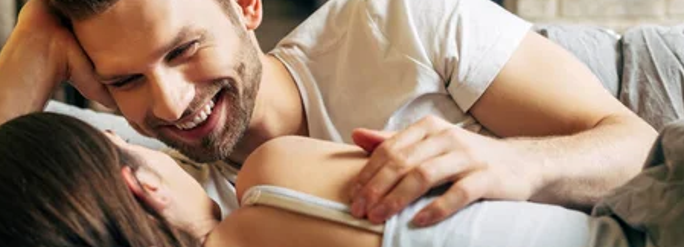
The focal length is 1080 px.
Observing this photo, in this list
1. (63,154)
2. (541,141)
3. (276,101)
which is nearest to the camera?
(63,154)

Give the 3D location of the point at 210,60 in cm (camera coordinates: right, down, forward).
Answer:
(-18, -9, 147)

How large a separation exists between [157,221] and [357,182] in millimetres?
210

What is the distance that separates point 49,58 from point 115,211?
0.57m

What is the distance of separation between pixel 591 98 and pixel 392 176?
1.68ft

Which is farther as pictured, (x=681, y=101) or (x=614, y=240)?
(x=681, y=101)

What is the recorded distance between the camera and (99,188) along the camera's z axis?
1.06 metres

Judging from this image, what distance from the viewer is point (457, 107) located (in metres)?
1.58

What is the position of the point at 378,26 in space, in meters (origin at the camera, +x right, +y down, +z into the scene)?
(0.05, -0.14, 1.60)

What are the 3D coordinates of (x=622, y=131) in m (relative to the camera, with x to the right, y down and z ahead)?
(0.37, 0.01, 1.44)

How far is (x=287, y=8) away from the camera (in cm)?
317

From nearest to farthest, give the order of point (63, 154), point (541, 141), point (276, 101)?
point (63, 154), point (541, 141), point (276, 101)

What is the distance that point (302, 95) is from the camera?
1.65 metres

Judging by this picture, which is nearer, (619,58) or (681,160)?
(681,160)

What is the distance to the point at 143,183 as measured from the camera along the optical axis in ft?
3.78

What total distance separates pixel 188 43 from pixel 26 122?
37 centimetres

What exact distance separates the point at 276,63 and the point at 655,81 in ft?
2.03

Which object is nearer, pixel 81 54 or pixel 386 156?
pixel 386 156

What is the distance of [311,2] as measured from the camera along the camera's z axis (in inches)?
125

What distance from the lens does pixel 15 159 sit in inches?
41.9

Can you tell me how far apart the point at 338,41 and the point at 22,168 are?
2.29ft

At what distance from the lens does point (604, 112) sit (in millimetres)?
1506

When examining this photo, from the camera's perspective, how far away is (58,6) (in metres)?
1.53
